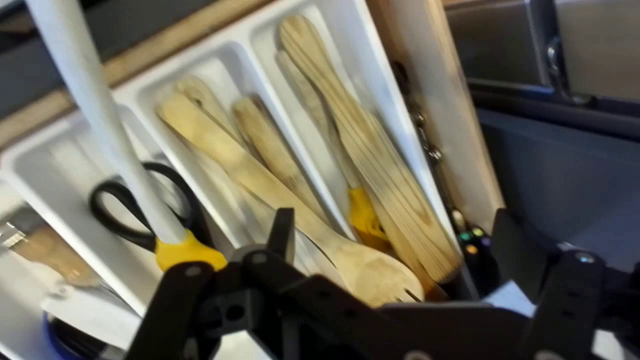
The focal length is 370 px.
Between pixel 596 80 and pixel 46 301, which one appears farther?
pixel 46 301

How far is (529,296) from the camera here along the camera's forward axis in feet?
0.436

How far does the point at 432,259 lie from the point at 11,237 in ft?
1.195

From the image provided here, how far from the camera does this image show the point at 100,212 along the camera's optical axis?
30.9cm

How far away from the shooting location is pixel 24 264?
31.4cm

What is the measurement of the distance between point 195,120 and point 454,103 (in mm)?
213

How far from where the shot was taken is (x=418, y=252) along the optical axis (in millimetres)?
375

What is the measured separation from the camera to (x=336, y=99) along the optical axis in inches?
12.70

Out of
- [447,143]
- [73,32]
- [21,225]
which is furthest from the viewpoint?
[447,143]

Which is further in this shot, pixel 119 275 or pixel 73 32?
pixel 119 275

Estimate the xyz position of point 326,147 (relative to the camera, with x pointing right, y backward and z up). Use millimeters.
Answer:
(4, -348, 33)

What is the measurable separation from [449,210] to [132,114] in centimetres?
31.1

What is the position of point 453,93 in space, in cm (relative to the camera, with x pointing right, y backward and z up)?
(10.8, -30.2, 7.3)

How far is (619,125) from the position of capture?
0.231 metres

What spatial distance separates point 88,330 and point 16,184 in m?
0.144

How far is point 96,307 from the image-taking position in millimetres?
319

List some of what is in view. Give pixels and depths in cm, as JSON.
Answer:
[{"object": "wooden spoon", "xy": [385, 275], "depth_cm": 36.5}]

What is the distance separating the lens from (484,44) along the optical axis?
282mm
